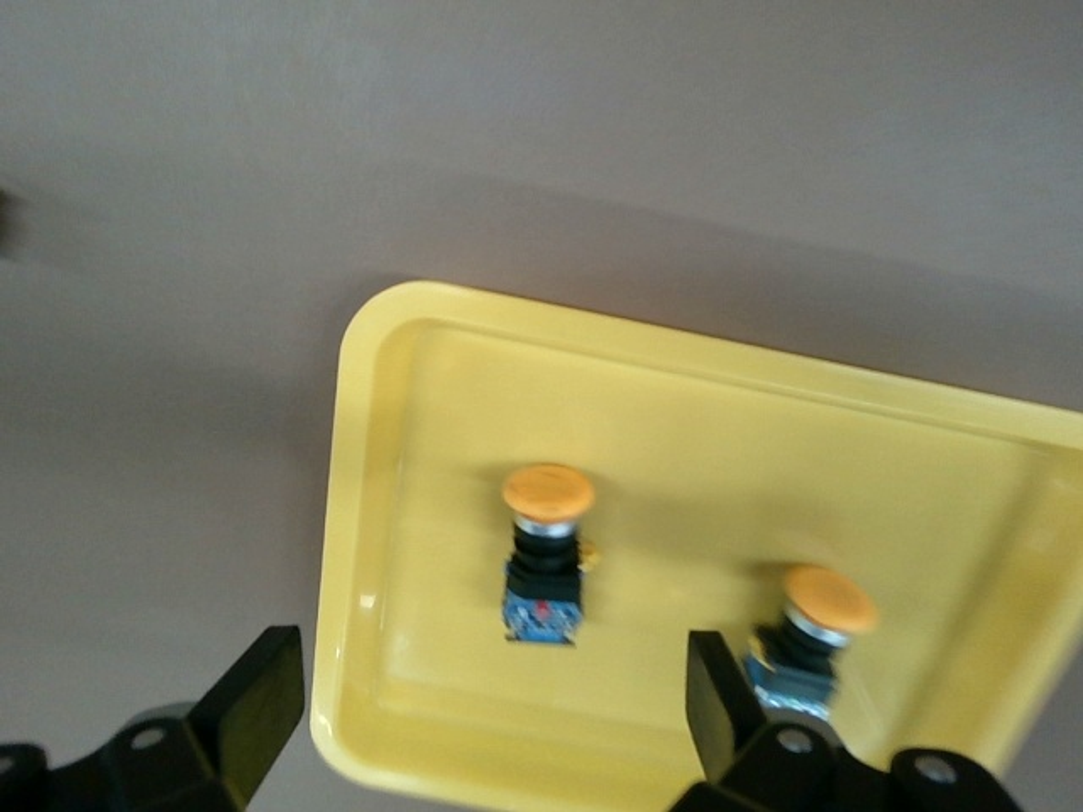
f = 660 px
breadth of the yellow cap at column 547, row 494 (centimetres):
3.9
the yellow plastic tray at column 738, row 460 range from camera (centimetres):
29.3
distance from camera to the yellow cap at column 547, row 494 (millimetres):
280
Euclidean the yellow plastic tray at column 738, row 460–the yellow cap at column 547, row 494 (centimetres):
8.7
